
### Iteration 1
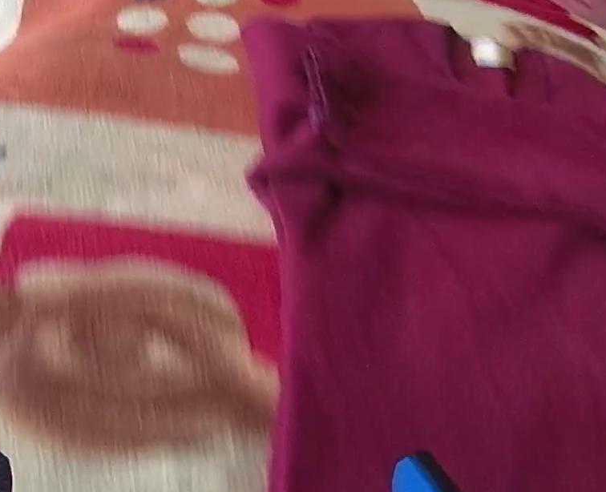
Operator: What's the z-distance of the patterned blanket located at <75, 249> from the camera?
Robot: Approx. 215 mm

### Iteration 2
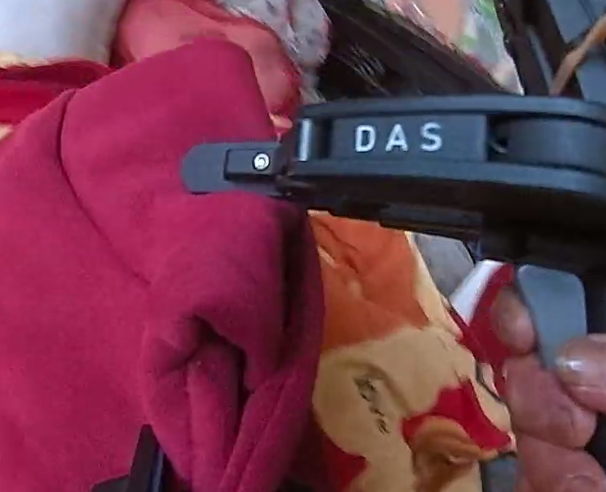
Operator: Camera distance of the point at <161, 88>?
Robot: Approx. 168 mm

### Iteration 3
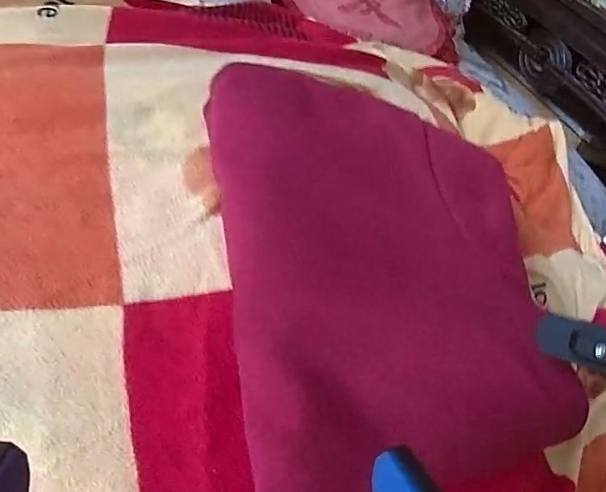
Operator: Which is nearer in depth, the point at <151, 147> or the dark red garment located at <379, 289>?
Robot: The dark red garment located at <379, 289>
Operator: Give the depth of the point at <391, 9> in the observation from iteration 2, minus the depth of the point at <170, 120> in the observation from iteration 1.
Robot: 972 mm
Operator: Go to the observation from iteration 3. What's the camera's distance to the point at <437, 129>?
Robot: Approx. 334 mm

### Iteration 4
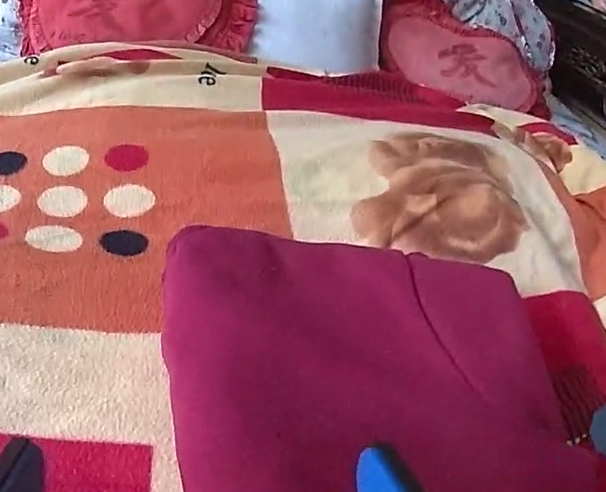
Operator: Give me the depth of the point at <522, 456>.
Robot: Approx. 190 mm
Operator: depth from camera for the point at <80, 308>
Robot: Approx. 285 mm
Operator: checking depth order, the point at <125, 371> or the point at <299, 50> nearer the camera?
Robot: The point at <125, 371>
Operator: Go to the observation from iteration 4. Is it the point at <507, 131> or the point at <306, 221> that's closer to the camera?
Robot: The point at <306, 221>
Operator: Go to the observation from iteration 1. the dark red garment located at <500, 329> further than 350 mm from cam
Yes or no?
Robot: No
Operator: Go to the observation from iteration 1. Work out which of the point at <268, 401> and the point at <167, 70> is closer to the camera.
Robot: The point at <268, 401>
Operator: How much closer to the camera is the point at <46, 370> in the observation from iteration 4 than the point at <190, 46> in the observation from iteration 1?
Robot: 96 mm
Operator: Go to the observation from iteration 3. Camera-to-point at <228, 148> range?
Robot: Approx. 272 mm
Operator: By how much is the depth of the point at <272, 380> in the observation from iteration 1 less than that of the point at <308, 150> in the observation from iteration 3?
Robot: 70 mm
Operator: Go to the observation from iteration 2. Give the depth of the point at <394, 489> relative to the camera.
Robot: Approx. 310 mm
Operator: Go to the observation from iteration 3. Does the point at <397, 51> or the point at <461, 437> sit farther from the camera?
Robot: The point at <397, 51>
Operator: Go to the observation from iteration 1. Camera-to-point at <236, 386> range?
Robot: Approx. 198 mm
